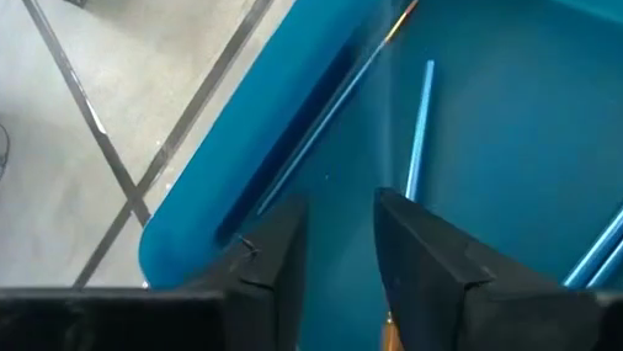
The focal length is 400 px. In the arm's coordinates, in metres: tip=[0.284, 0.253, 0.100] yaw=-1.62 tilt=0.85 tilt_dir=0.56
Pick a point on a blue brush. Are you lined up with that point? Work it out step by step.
Blue brush: at (411, 185)
Where the gripper would land if it went straight down: (449, 229)
Error right in the image ≈ -0.016 m
Error up in the image ≈ 0.023 m
Image right, in the arm's axes = (cos(yaw), sin(yaw)) = (cos(-1.62), sin(-1.62)) = (-0.049, -0.999)
Image up, in the arm's axes = (-sin(yaw), cos(yaw)) = (0.999, -0.049)
Move = error right * image right + error up * image up = -0.016 * (-0.049, -0.999) + 0.023 * (0.999, -0.049) = (0.024, 0.015) m
Target = tip + move = (0.284, 0.253) + (0.024, 0.015) = (0.308, 0.268) m
Distance to move = sqrt(0.024^2 + 0.015^2) = 0.028 m
Lined up (within 0.02 m)? 0.028 >= 0.02, so no
